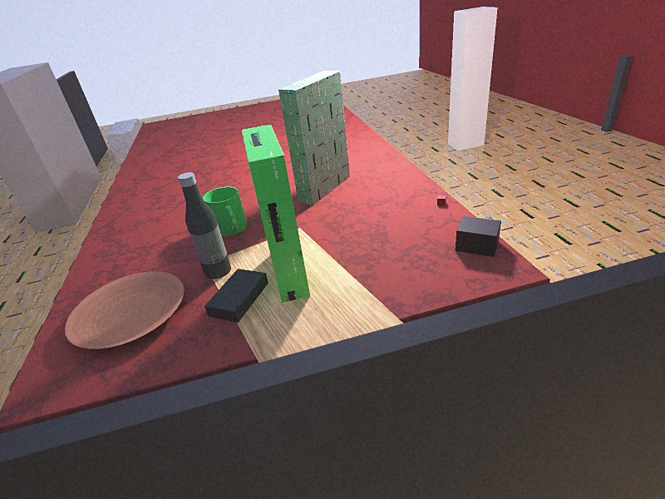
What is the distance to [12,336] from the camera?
1.76 metres

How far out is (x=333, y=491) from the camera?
0.32m

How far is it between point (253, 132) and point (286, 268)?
260 millimetres

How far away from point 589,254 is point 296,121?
148.0 cm

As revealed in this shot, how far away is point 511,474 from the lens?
0.39 metres

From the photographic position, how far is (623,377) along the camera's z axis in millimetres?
340

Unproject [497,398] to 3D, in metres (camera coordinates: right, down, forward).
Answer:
(0.125, 0.113, 0.309)

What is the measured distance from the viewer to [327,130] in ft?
3.62

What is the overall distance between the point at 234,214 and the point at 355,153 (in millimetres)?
566

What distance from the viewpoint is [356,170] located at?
1296 millimetres

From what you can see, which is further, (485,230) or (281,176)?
(485,230)

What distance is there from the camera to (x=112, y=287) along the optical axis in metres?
0.88

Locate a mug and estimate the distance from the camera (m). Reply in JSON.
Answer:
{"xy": [227, 209], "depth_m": 0.990}

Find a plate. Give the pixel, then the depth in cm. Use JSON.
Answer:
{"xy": [124, 310], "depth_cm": 83.1}

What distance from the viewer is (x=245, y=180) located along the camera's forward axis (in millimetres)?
1329

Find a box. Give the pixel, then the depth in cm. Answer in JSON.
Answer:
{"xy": [478, 235], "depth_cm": 83.5}

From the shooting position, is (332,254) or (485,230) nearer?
(485,230)

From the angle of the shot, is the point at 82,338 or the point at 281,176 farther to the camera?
the point at 82,338

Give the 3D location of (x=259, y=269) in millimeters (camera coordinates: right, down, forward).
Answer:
(-161, 45, 901)

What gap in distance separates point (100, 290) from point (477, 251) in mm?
801
